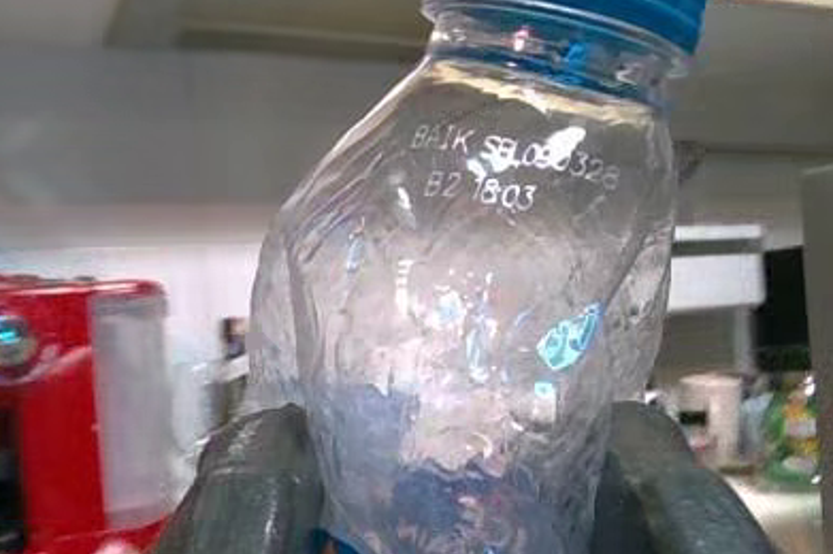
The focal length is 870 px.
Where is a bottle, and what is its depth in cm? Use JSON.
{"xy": [461, 297], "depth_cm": 8.4}
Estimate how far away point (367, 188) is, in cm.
8.9
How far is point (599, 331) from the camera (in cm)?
8.6
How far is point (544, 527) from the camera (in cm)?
8.3
